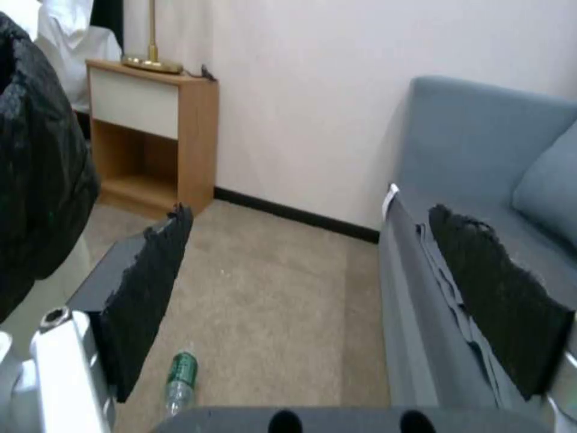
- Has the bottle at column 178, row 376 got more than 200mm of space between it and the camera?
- yes
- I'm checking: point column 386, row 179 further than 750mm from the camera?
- yes
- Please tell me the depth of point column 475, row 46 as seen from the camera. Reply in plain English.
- Looking through the camera, point column 475, row 46 is about 1104mm away.
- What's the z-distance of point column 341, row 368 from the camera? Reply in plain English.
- From where the picture was taken, point column 341, row 368 is about 767mm away.
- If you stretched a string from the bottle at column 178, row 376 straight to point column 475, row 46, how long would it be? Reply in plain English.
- Point column 475, row 46 lies at a distance from the bottle at column 178, row 376 of about 1283mm.
